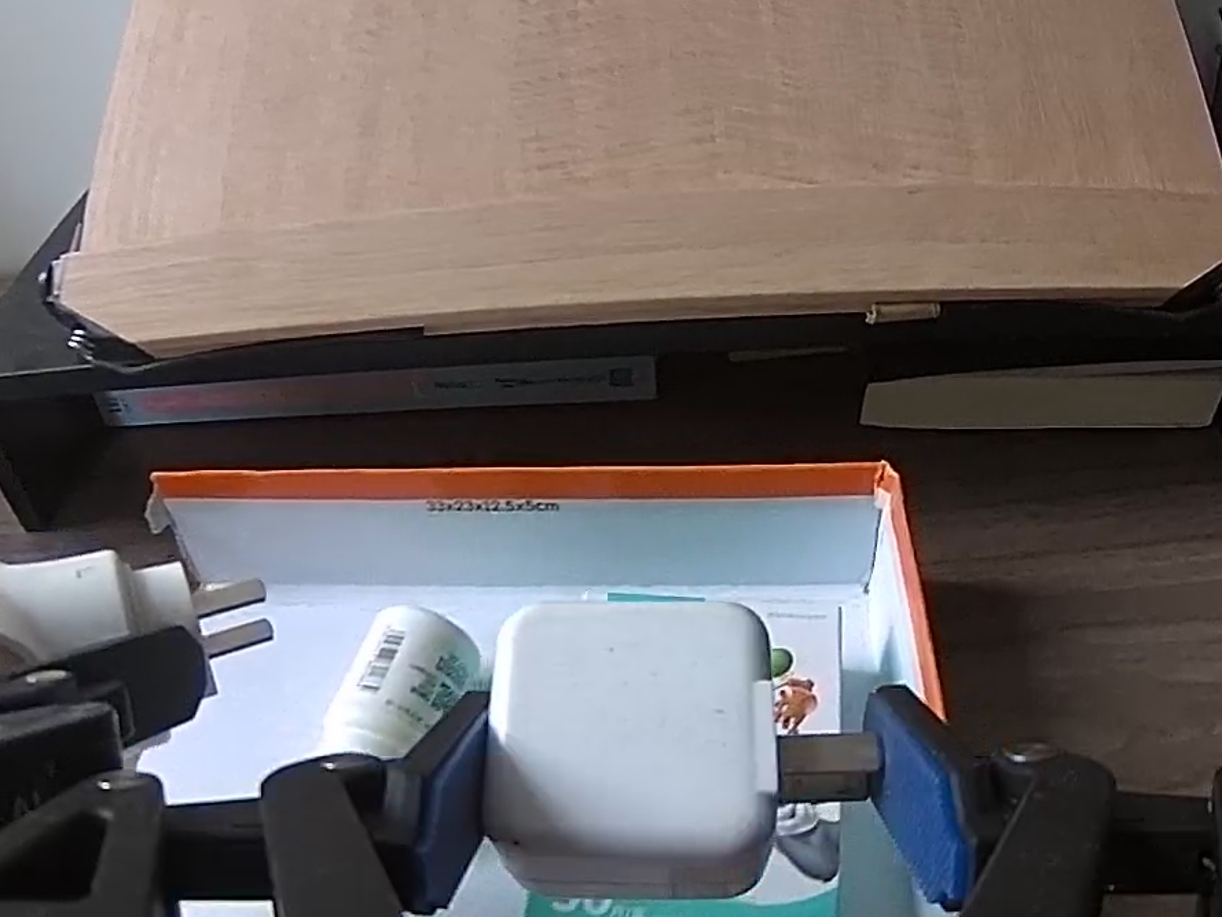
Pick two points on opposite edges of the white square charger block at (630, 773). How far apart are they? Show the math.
True span ≈ 3.9 cm
Endpoints: (630, 601), (630, 899)
Apparent span = 899 - 601 = 298 px
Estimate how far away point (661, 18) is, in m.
0.310
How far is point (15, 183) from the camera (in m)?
0.464
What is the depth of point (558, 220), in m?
0.280
